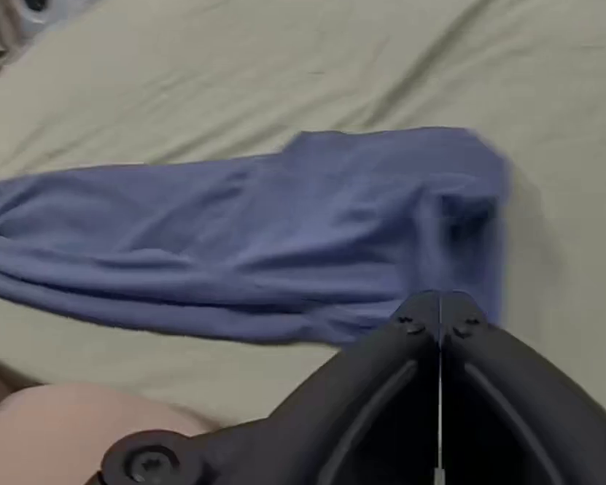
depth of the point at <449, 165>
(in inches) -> I'd estimate 10.4 inches.
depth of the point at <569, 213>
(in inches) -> I'd estimate 9.8 inches.
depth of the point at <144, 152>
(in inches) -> I'd estimate 17.6 inches.
